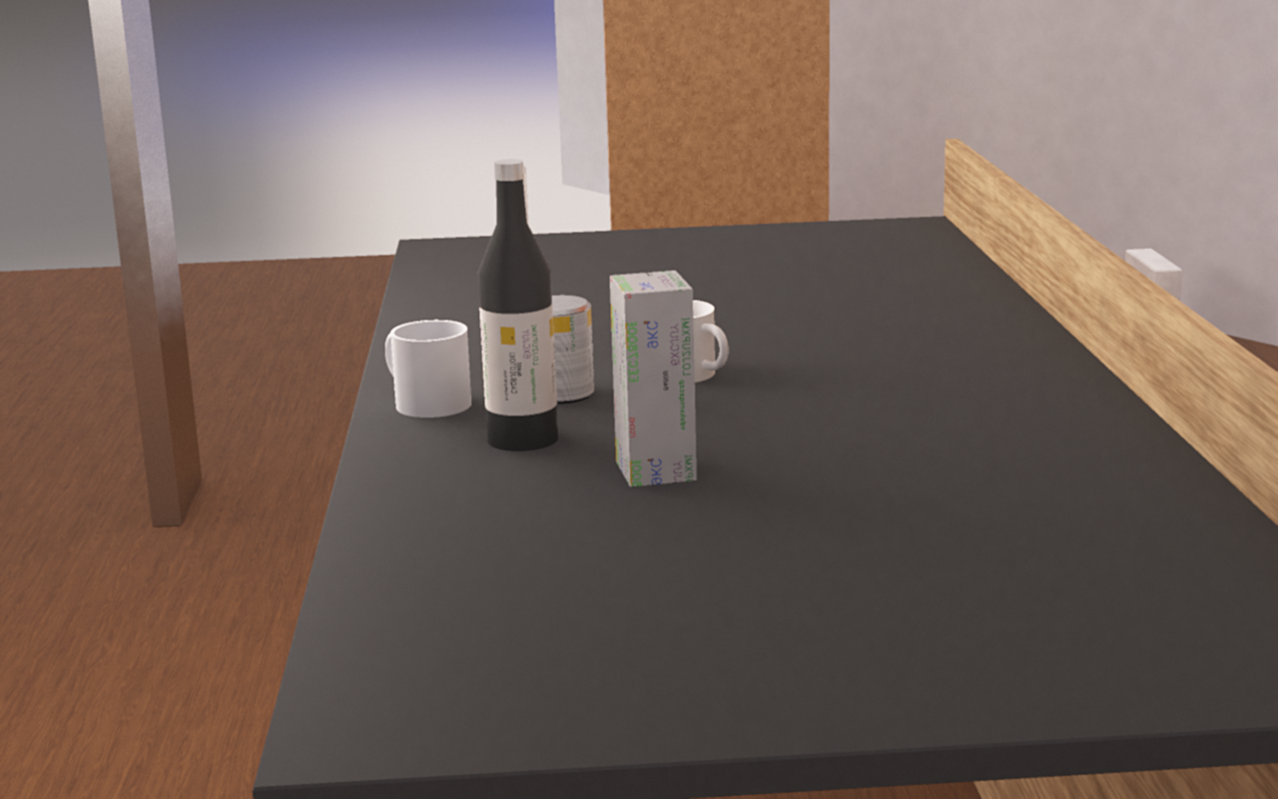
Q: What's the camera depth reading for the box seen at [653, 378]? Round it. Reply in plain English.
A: In this image, the depth of the box seen at [653, 378] is roughly 1.8 metres.
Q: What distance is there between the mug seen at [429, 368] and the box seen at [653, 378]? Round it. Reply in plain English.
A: The distance separating the mug seen at [429, 368] and the box seen at [653, 378] is roughly 0.3 metres.
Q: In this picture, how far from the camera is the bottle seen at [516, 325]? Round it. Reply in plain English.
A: In this image, the depth of the bottle seen at [516, 325] is roughly 1.9 metres.
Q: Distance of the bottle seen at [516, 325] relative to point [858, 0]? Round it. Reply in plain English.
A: The real-world distance between point [858, 0] and the bottle seen at [516, 325] is approximately 4.5 metres.
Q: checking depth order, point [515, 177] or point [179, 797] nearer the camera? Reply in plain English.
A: Measured from the camera, the closer of point [515, 177] and point [179, 797] is point [515, 177].
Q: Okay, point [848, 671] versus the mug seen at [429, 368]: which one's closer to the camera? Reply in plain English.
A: Of point [848, 671] and the mug seen at [429, 368], the shallower in depth is point [848, 671].
